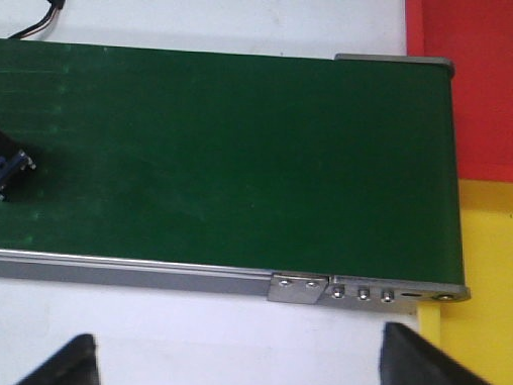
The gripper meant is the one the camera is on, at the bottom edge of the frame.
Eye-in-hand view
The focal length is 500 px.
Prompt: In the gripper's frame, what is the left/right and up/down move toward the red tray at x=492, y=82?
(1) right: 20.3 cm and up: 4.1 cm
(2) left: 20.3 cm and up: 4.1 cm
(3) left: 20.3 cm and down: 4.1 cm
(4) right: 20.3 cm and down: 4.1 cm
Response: 1

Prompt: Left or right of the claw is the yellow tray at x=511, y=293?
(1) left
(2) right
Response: 2

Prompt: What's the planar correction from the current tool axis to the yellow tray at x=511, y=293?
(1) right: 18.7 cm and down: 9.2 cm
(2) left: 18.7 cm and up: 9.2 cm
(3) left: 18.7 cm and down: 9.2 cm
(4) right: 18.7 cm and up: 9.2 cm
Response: 1

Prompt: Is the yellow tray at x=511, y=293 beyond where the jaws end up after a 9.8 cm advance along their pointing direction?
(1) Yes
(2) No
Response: 1

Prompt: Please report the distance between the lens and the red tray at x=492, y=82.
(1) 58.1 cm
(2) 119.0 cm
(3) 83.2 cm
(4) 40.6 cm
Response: 4

